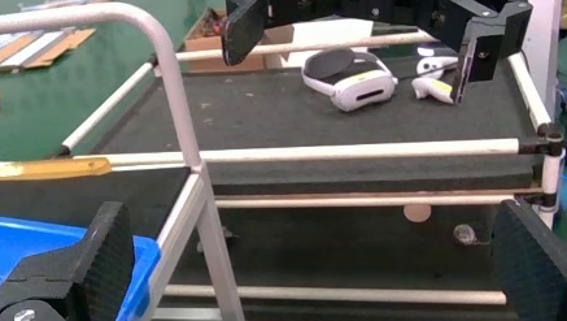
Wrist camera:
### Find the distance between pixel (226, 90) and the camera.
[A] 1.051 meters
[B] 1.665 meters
B

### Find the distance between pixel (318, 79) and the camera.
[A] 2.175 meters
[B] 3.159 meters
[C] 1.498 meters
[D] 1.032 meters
C

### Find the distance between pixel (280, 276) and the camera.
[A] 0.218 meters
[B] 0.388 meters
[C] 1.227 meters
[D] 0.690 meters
C

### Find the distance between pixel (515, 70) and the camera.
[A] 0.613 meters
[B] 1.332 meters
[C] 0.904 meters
B

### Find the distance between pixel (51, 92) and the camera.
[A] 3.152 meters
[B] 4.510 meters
B

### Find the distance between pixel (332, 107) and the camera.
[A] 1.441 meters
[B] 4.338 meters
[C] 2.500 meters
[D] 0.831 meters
A

